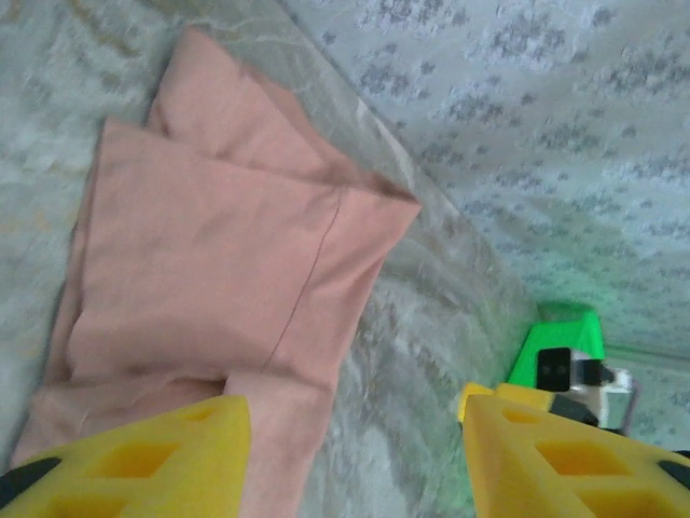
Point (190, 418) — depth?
7.8 centimeters
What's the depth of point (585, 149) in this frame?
37.9 centimeters
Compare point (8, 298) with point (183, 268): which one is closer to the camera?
Point (8, 298)
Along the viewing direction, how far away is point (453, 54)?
32.9 centimeters
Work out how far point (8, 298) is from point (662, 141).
46.6 centimeters
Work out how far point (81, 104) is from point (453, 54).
26.1 centimeters
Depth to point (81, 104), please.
24.0 centimeters
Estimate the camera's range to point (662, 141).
34.1 centimeters
